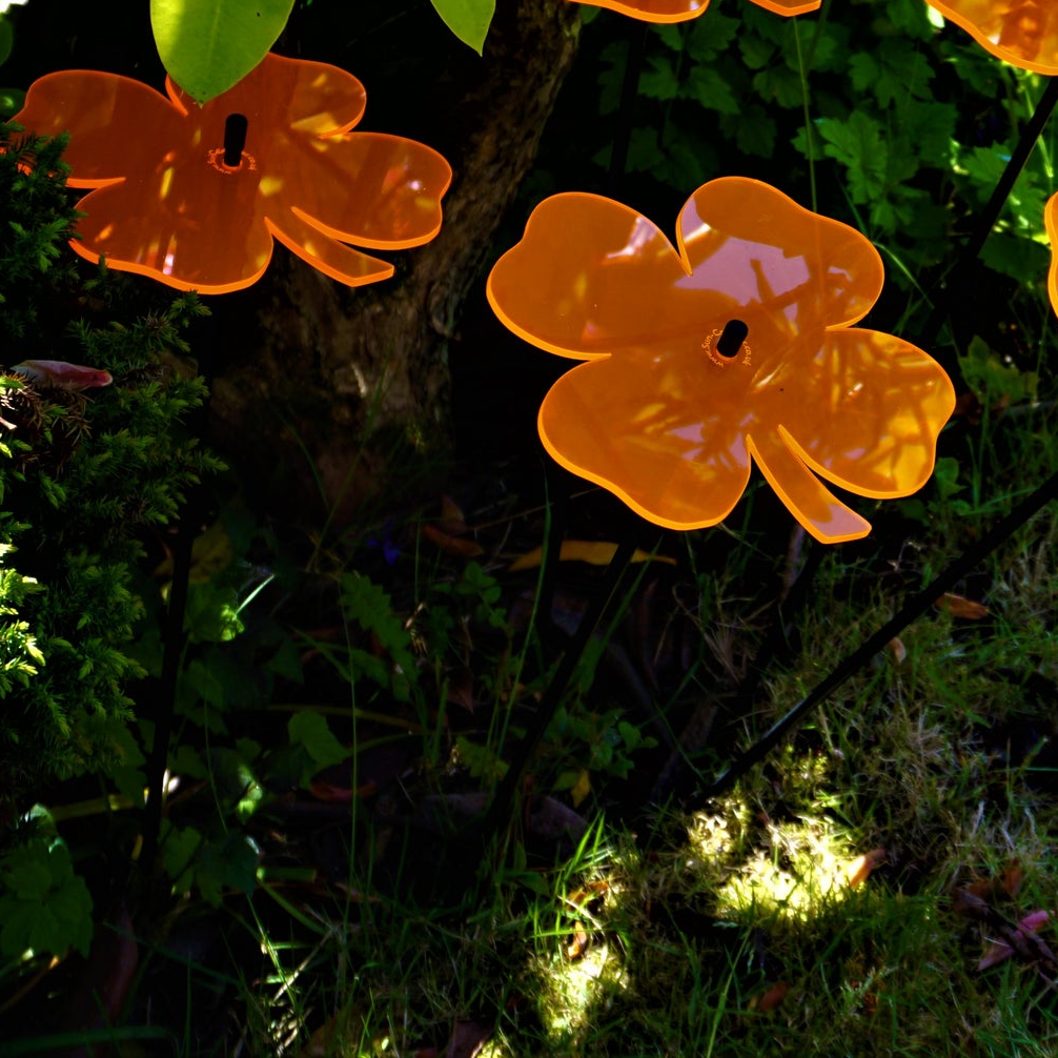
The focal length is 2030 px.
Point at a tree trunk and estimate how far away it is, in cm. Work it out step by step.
Position in the image: (403, 324)
Opposite edges: (280, 497), (563, 5)
Span in the image = sqrt((563 - 280)^2 + (497 - 5)^2) = 568 px
Actual span: about 31.6 cm
Distance = focal length * actual span / span in the image = 2030 * 31.6 / 568 = 112.9 cm
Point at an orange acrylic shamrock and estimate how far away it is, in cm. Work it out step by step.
Position in the image: (720, 354)
Opposite edges: (497, 263), (935, 450)
Span in the image = sqrt((935 - 497)^2 + (450 - 263)^2) = 476 px
Actual span: about 19.8 cm
Distance = focal length * actual span / span in the image = 2030 * 19.8 / 476 = 84.4 cm
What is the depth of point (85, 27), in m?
1.141
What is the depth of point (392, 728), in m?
1.098
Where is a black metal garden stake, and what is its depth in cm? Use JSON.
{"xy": [929, 594], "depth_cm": 94.9}
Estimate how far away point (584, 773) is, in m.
1.087
